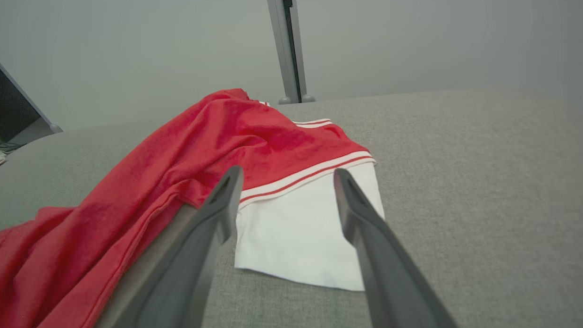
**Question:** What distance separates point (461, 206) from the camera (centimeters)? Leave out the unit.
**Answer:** 18.7

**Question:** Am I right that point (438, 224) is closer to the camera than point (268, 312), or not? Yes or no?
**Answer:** no

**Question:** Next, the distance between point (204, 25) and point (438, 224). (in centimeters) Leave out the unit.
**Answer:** 65.7

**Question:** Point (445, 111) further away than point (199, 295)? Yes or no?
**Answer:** yes

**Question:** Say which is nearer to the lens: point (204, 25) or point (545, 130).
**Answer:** point (545, 130)

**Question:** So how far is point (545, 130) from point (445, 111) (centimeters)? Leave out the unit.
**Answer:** 10.3

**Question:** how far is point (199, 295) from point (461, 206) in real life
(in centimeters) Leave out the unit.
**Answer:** 20.7

